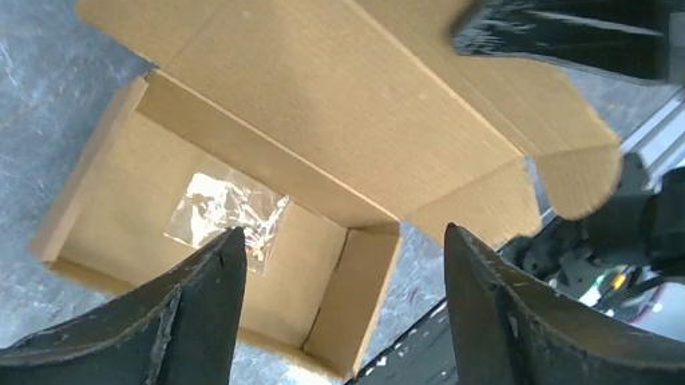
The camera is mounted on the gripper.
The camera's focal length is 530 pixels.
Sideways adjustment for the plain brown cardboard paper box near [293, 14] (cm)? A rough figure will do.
left: 2 cm
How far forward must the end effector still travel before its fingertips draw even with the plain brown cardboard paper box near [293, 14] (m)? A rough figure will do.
0.11 m
